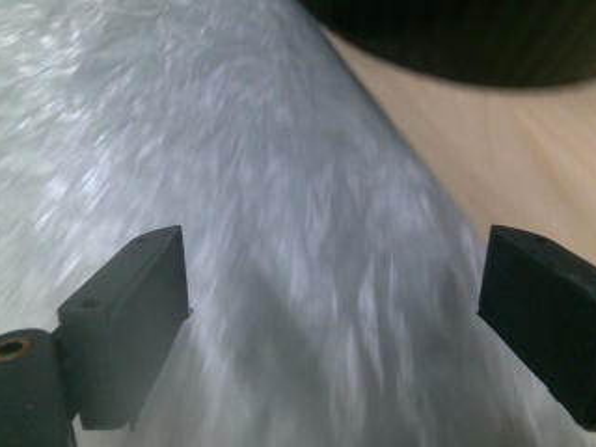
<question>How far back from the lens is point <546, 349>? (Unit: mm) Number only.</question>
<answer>76</answer>
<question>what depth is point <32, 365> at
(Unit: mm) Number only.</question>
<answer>50</answer>
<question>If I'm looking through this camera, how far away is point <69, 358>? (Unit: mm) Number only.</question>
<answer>56</answer>
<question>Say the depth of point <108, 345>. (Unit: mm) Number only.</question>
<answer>56</answer>
